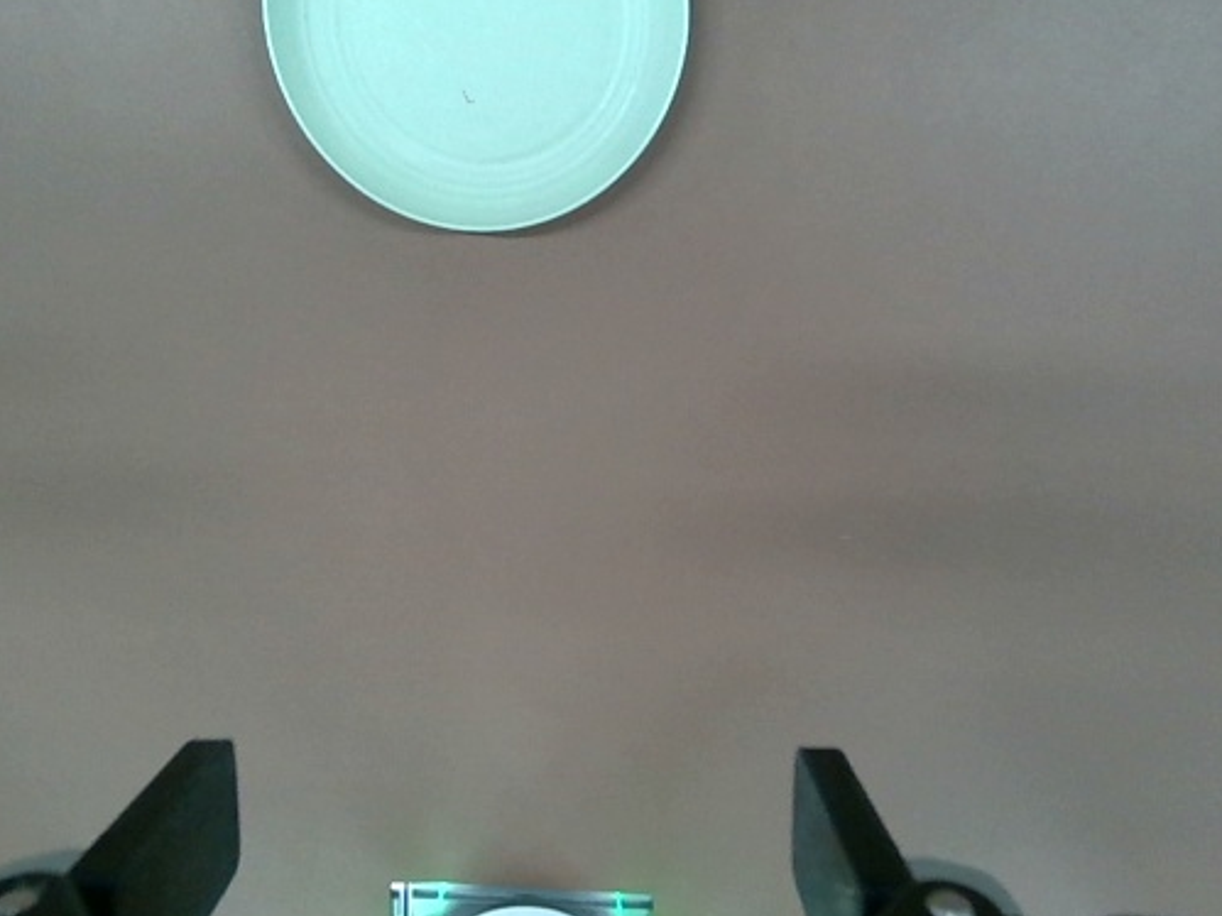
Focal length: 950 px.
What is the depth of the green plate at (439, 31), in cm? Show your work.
True size ≈ 22.6 cm
Opposite edges: (268, 31), (686, 31)
Size in the image = 686 - 268 = 418 px
Distance from the camera = focal length × true size / size in the image = 950 × 22.6 / 418 = 51.4 cm
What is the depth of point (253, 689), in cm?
65.3
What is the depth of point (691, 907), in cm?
70.8
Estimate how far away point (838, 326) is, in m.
0.58
